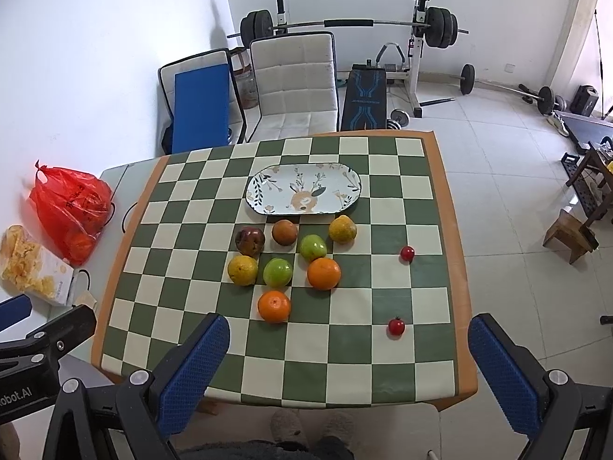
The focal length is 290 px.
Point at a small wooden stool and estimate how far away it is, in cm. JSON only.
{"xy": [566, 228], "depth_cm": 124.9}
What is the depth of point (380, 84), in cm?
192.8
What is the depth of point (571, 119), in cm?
204.8
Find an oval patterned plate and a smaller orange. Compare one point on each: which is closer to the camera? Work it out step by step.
Oval patterned plate: at (313, 188), depth ≈ 69.5 cm
Smaller orange: at (323, 273), depth ≈ 53.7 cm
Depths: 53.7 < 69.5
Closer to the camera: smaller orange
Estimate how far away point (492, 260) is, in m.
1.389
